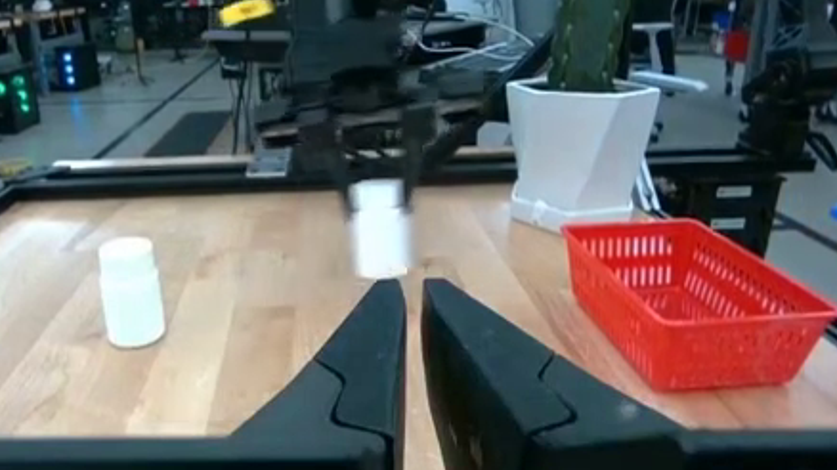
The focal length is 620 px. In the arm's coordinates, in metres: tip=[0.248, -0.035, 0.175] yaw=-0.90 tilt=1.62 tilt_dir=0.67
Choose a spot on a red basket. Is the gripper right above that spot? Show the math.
Red basket: at (713, 323)
Going straight down, the gripper lands: below the image
Gap right in the image ≈ 0.199 m
Gap up in the image ≈ 0.222 m
Image right, in the arm's axes = (cos(yaw), sin(yaw)) = (cos(-0.90), sin(-0.90)) = (0.622, -0.783)
Image up, in the arm's axes = (-sin(yaw), cos(yaw)) = (0.783, 0.622)
Move = gap right × image right + gap up × image up = 0.199 × (0.622, -0.783) + 0.222 × (0.783, 0.622) = (0.298, -0.018) m
Goal = tip + move = (0.248, -0.035) + (0.298, -0.018) = (0.546, -0.053) m
Distance to move = √(0.298² + (-0.018)²) = 0.299 m
Lined up (within 0.02 m)? 0.299 ≥ 0.02, so no
